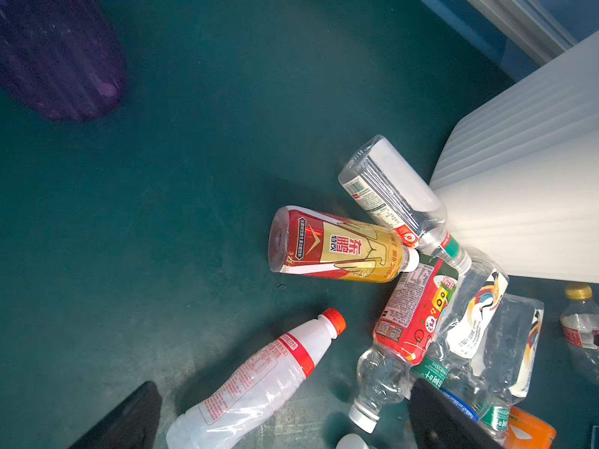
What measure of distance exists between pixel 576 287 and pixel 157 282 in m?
0.655

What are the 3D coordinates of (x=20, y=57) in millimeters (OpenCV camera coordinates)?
(-192, -107, 168)

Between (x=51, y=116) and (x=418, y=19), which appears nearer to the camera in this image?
(x=51, y=116)

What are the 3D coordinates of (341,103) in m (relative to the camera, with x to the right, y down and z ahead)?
(0.055, -0.151, 0.353)

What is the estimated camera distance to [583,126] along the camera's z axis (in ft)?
0.750

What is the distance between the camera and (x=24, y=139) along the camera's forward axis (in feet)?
0.735

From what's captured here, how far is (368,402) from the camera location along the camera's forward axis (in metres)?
0.285

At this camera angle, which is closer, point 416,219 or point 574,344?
point 416,219

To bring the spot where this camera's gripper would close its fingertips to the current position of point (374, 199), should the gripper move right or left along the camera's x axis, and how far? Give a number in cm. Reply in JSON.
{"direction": "right", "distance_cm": 9.4}

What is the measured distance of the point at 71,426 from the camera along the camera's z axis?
212 millimetres

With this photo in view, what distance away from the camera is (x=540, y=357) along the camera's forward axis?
459 mm

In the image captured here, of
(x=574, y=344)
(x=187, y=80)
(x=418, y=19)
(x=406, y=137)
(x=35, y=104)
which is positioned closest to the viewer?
(x=35, y=104)

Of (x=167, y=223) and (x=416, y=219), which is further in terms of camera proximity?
(x=416, y=219)

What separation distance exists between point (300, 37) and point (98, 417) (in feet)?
1.505

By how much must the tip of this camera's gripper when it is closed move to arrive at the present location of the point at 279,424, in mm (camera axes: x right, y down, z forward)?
(-17, 163, 192)

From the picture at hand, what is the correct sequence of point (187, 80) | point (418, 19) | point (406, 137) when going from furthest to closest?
point (418, 19) → point (406, 137) → point (187, 80)

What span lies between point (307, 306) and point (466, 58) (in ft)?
1.508

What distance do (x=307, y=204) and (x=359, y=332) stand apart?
17.2 centimetres

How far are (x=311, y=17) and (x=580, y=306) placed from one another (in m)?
0.603

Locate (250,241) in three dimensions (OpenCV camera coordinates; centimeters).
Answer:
(-5.8, 1.9, 29.0)

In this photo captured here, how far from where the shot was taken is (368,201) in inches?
12.32

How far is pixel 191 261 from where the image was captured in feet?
0.869

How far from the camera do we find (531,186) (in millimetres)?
257

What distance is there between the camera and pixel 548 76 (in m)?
0.292

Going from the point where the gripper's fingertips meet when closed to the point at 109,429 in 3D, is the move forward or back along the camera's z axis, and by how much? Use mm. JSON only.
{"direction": "back", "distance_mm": 28}

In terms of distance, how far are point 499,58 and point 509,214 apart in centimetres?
33.7

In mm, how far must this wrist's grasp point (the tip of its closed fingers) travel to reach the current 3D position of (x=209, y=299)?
202
